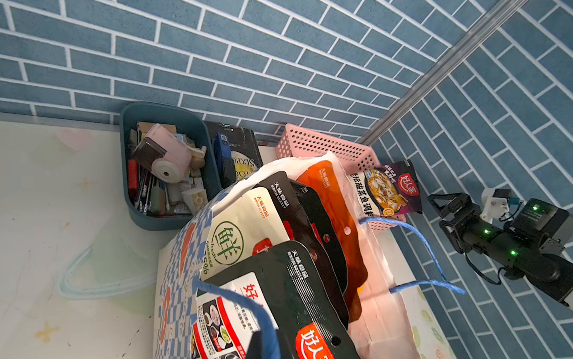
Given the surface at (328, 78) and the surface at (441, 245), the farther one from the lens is the surface at (441, 245).
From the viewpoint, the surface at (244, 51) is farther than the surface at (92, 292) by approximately 6.2 inches.
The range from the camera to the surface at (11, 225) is 13.3 inches.
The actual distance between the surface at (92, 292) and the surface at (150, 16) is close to 15.7 inches.
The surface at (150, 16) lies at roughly 15.5 inches from the camera.
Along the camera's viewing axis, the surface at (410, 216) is 32.8 inches out.
